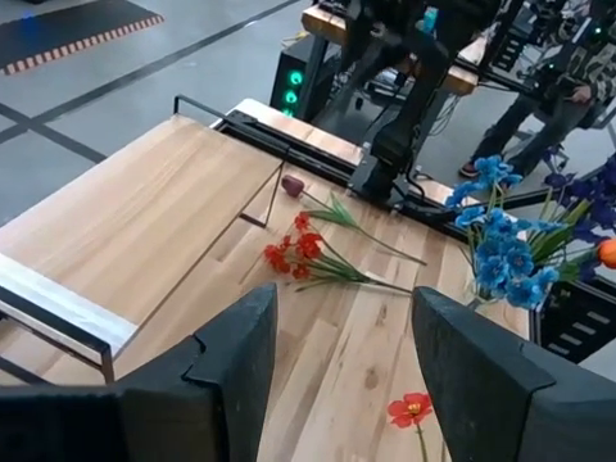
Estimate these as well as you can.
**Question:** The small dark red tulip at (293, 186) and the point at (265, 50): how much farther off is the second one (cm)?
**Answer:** Subtracting the depth of the small dark red tulip at (293, 186) from that of the point at (265, 50) gives 254.9cm.

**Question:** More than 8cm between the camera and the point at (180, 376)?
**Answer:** no

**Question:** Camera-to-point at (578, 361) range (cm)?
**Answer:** Along the camera's viewing axis, the point at (578, 361) is 92.7cm out.

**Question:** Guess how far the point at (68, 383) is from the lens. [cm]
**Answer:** The camera is separated from the point at (68, 383) by 49.3cm.

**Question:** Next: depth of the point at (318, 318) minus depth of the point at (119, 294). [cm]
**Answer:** From the camera, the point at (318, 318) is more distant than the point at (119, 294) by 22.1cm.

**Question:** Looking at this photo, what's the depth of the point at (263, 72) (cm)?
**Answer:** The distance from the camera to the point at (263, 72) is 310.5cm.

